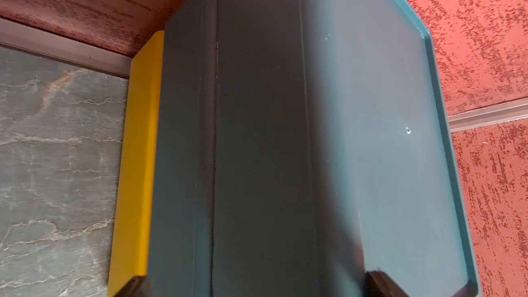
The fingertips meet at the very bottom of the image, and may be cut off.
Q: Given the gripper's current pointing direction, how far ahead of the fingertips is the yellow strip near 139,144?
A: Along the tool axis, the yellow strip near 139,144 sits beyond the tool tip by 13.1 centimetres.
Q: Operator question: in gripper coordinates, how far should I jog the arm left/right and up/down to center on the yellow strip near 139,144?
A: The alignment correction needed for the yellow strip near 139,144 in the gripper's own frame is 9.5 centimetres to the left and 2.1 centimetres down.
